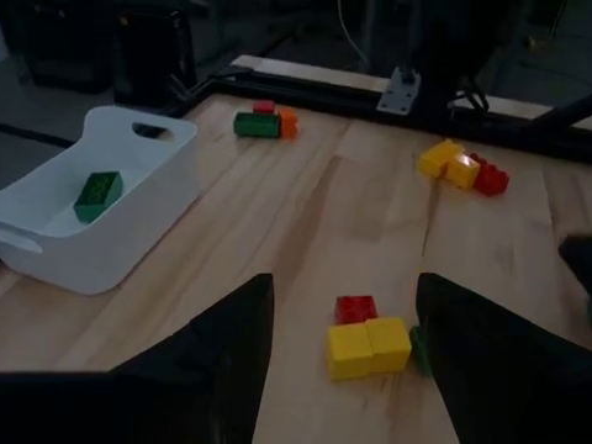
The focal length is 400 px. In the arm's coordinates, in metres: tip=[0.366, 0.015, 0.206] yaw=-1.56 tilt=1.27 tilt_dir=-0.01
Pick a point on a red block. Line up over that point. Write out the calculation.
Red block: at (355, 308)
Spot straight below the gripper: below the picture
Offset right in the picture ≈ 0.037 m
Offset up in the picture ≈ 0.148 m
Picture right, in the arm's axes = (cos(yaw), sin(yaw)) = (cos(-1.56), sin(-1.56)) = (0.011, -1.000)
Picture up, in the arm's axes = (-sin(yaw), cos(yaw)) = (1.000, 0.011)
Move = offset right · picture right + offset up · picture up = 0.037 · (0.011, -1.000) + 0.148 · (1.000, 0.011) = (0.148, -0.035) m
Goal = tip + move = (0.366, 0.015) + (0.148, -0.035) = (0.514, -0.020) m
Length of the move = √(0.148² + (-0.035)²) = 0.152 m
Already lined up (within 0.02 m)? 0.152 ≥ 0.02, so no
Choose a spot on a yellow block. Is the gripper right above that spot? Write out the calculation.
Yellow block: at (391, 347)
Spot straight below the gripper: below the picture
Offset right in the picture ≈ 0.059 m
Offset up in the picture ≈ 0.106 m
Picture right, in the arm's axes = (cos(yaw), sin(yaw)) = (cos(-1.56), sin(-1.56)) = (0.011, -1.000)
Picture up, in the arm's axes = (-sin(yaw), cos(yaw)) = (1.000, 0.011)
Move = offset right · picture right + offset up · picture up = 0.059 · (0.011, -1.000) + 0.106 · (1.000, 0.011) = (0.107, -0.058) m
Goal = tip + move = (0.366, 0.015) + (0.107, -0.058) = (0.473, -0.043) m
Length of the move = √(0.107² + (-0.058)²) = 0.122 m
Lined up (within 0.02 m)? 0.122 ≥ 0.02, so no
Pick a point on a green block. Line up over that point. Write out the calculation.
Green block: at (104, 186)
Spot straight below the gripper: below the picture
Offset right in the picture ≈ -0.232 m
Offset up in the picture ≈ 0.299 m
Picture right, in the arm's axes = (cos(yaw), sin(yaw)) = (cos(-1.56), sin(-1.56)) = (0.011, -1.000)
Picture up, in the arm's axes = (-sin(yaw), cos(yaw)) = (1.000, 0.011)
Move = offset right · picture right + offset up · picture up = -0.232 · (0.011, -1.000) + 0.299 · (1.000, 0.011) = (0.296, 0.235) m
Goal = tip + move = (0.366, 0.015) + (0.296, 0.235) = (0.662, 0.250) m
Length of the move = √(0.296² + 0.235²) = 0.378 m
Already lined up (within 0.02 m)? 0.378 ≥ 0.02, so no
